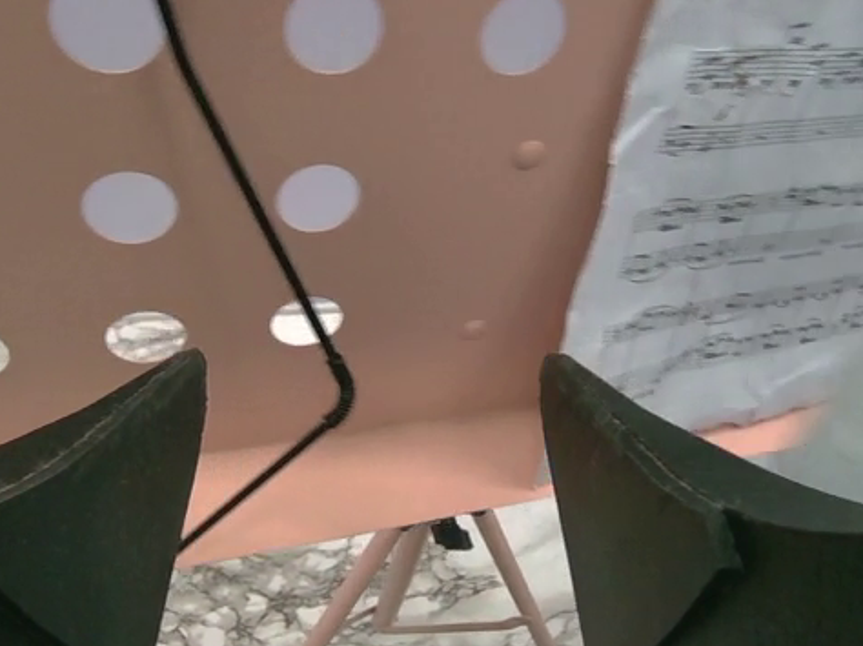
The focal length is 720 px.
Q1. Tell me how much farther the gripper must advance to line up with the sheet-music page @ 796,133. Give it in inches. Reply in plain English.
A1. 3.2 inches more.

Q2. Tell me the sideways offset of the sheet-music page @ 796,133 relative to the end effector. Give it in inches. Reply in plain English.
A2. About 4.7 inches to the right.

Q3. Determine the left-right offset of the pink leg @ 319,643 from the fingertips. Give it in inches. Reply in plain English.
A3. Looks like 1.8 inches to the left.

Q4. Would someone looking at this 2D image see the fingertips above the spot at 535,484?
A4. Yes.

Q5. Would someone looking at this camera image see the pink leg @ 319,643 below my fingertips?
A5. Yes.

